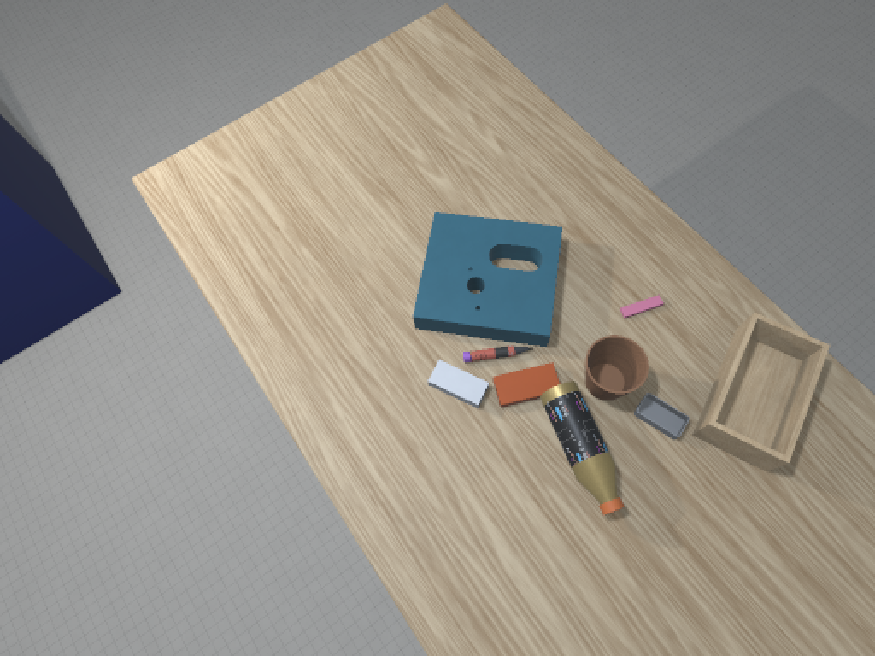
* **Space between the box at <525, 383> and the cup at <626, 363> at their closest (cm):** 4
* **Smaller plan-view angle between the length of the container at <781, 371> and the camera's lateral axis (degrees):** 60
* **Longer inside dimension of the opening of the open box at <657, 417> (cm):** 6
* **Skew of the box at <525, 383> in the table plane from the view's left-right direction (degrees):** 13
